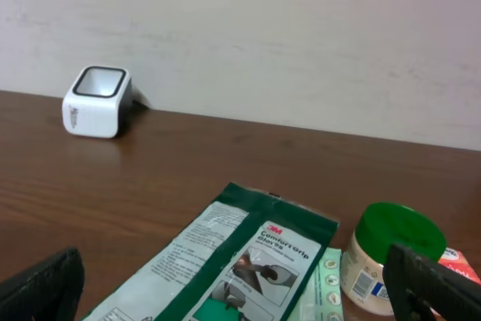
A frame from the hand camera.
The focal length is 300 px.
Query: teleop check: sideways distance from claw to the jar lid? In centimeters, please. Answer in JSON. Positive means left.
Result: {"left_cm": -13.8}
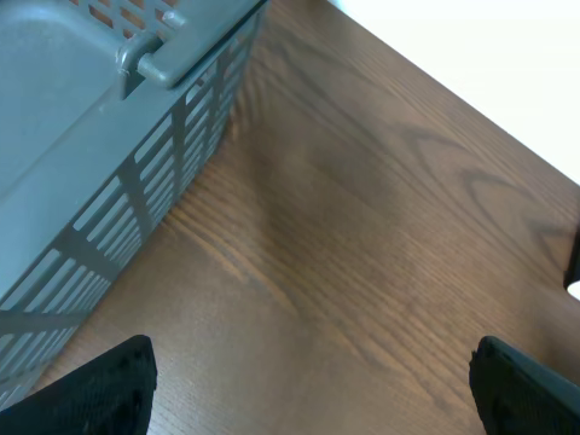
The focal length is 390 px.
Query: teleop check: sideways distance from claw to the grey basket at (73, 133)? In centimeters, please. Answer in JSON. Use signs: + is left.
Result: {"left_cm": 6.3}
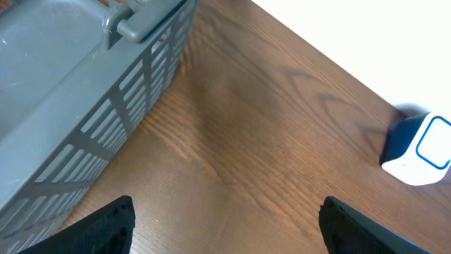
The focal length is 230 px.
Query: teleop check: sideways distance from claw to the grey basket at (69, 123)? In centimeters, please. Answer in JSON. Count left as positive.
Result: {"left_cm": 6.2}
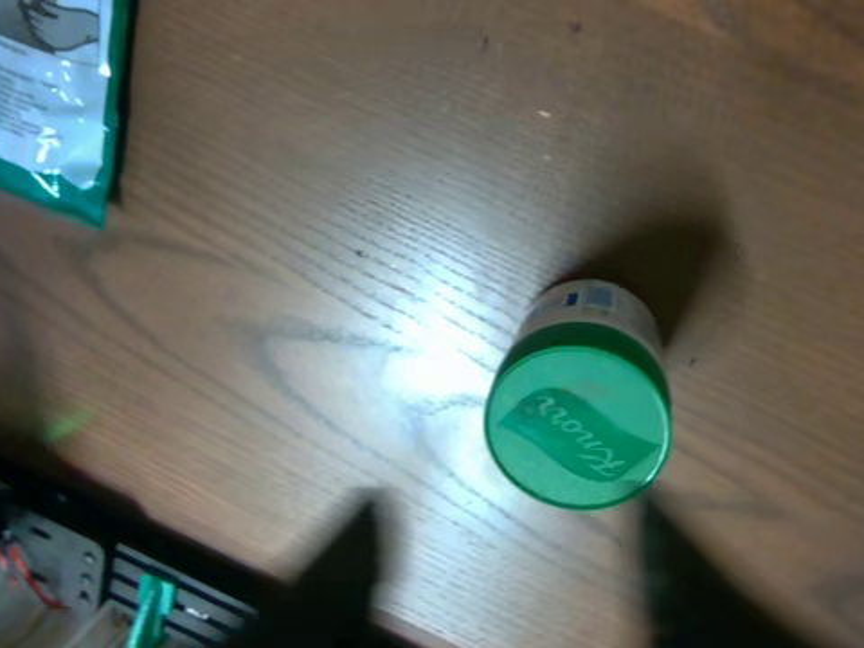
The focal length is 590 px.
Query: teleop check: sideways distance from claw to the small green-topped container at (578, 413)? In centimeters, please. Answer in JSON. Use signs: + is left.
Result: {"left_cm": -2.7}
